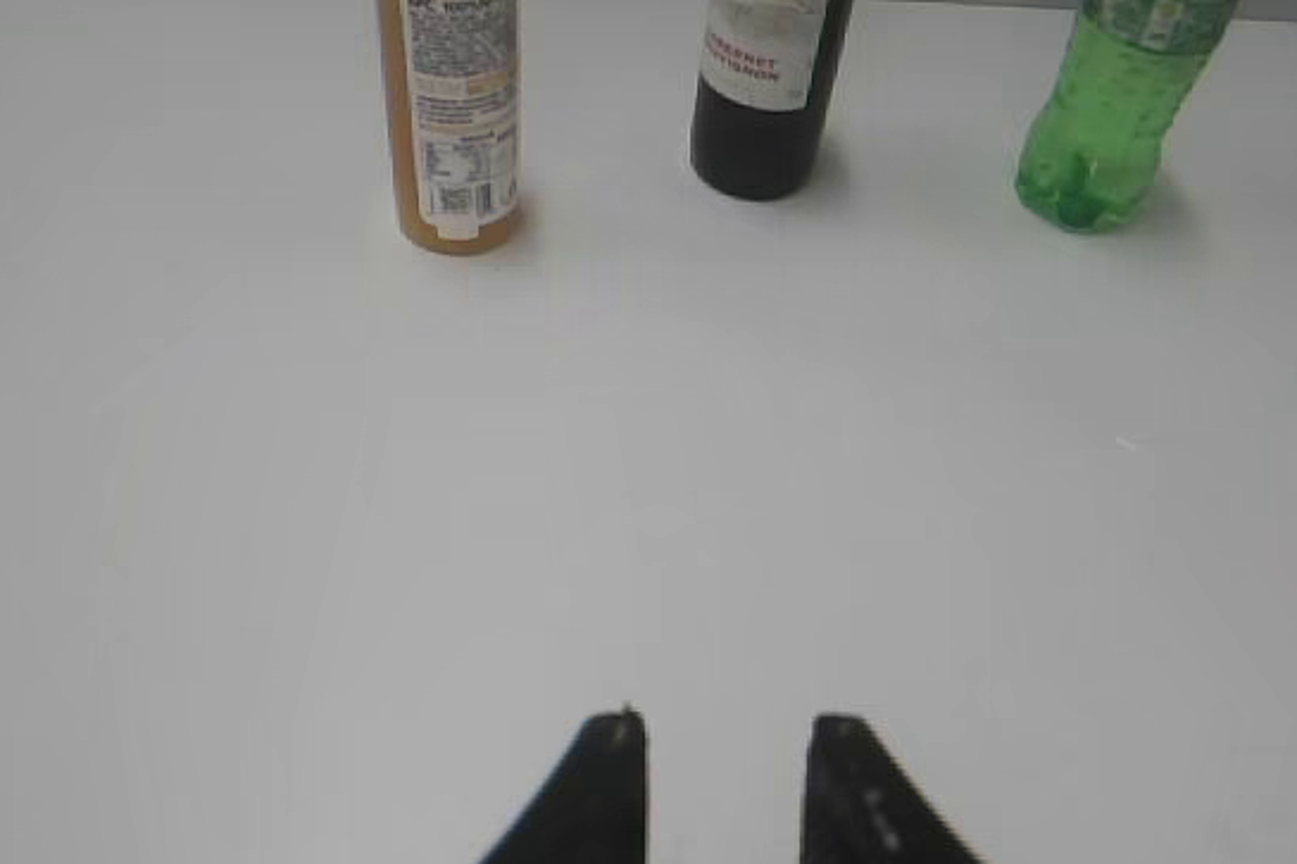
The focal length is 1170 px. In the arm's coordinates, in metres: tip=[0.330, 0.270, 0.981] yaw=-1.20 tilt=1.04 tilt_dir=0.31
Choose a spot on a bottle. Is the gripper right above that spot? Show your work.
Bottle: pixel (1155, 15)
Going straight down, the gripper lands: below the image
Error right in the image ≈ 0.190 m
Error up in the image ≈ 0.391 m
Image right, in the arm's axes = (cos(yaw), sin(yaw)) = (cos(-1.20), sin(-1.20)) = (0.362, -0.932)
Image up, in the arm's axes = (-sin(yaw), cos(yaw)) = (0.932, 0.362)
Move = error right × image right + error up × image up = 0.190 × (0.362, -0.932) + 0.391 × (0.932, 0.362) = (0.433, -0.036) m
Target = tip + move = (0.330, 0.270) + (0.433, -0.036) = (0.763, 0.234) m
Distance to move = √(0.433² + (-0.036)²) = 0.434 m
Lined up (within 0.02 m)? 0.434 ≥ 0.02, so no
